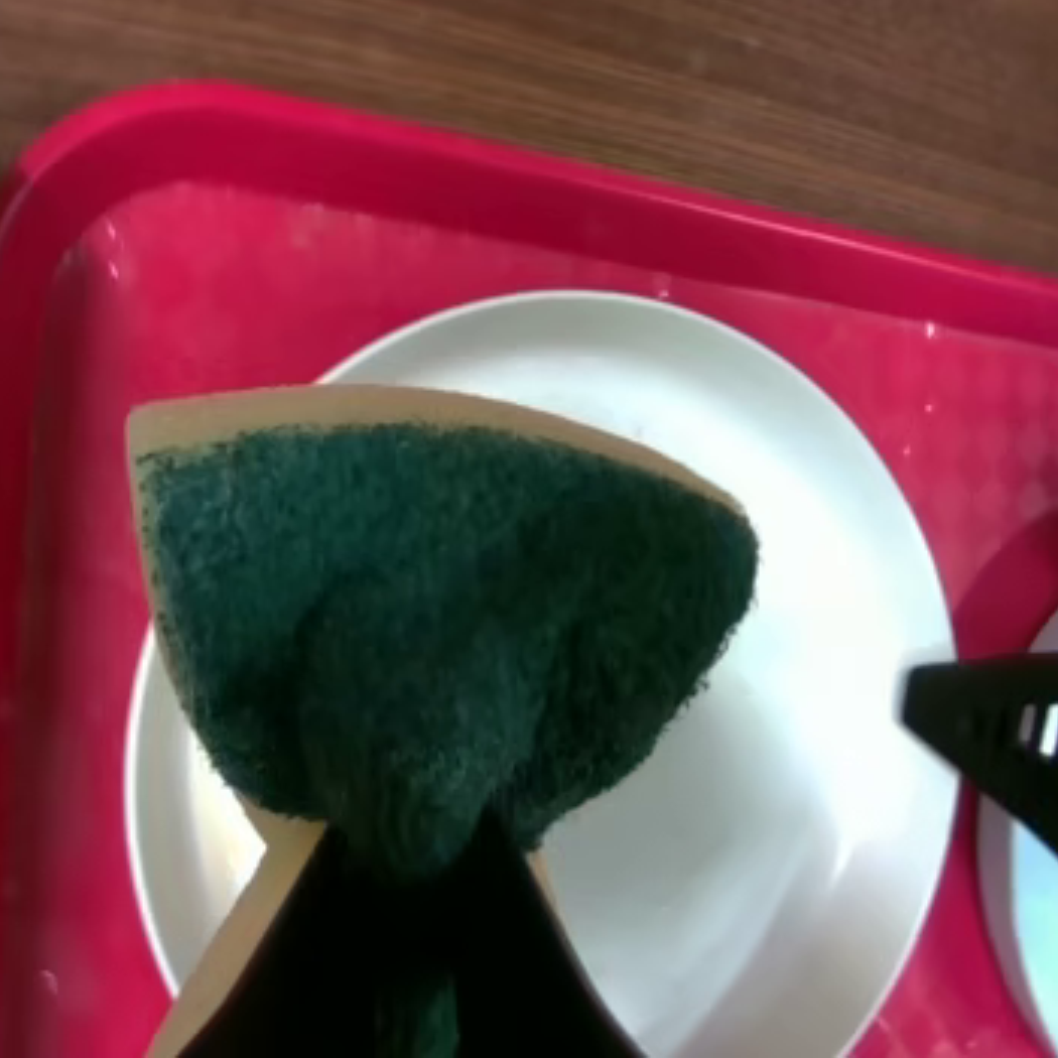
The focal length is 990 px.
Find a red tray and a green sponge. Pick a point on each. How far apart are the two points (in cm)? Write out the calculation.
Red tray: at (234, 228), depth: about 20.0 cm
Green sponge: at (451, 575), depth: about 8.9 cm
Difference in the image plane: about 7.6 cm
Depth difference = 20.0 - 8.9 = 11.1 cm
Distance = sqrt(difference in the image plane^2 + depth difference^2) = sqrt(7.6^2 + 11.1^2) = 13.5 cm
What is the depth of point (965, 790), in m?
0.272
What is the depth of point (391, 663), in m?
0.087
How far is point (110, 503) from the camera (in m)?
0.189
